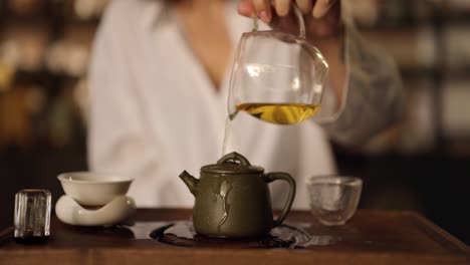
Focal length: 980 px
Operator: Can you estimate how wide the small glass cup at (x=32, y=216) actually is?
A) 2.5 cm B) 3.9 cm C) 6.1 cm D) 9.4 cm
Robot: B
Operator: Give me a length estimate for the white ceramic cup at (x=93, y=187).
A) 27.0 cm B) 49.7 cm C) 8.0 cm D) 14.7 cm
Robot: C
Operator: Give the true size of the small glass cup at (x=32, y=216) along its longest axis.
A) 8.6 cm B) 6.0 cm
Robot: B
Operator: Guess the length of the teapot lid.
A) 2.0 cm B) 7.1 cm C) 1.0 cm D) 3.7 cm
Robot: B
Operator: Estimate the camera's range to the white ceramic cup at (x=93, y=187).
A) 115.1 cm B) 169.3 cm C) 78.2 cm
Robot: A
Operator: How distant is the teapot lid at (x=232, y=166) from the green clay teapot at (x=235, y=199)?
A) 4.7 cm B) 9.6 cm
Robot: A
